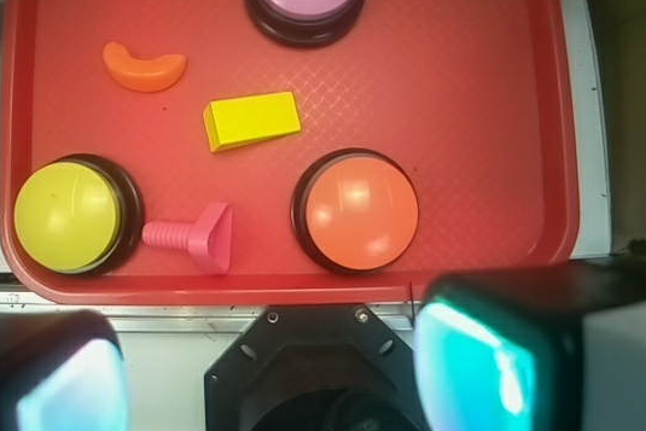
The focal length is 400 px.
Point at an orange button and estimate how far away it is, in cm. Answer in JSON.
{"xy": [358, 213], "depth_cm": 25.3}
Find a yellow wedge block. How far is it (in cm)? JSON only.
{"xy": [251, 122], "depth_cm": 27.1}
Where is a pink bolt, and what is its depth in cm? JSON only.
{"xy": [197, 236], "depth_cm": 24.6}
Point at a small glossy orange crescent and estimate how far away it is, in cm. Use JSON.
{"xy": [143, 68], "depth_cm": 27.4}
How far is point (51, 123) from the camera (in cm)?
28.5
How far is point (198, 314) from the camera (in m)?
0.287
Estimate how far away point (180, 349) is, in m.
0.289
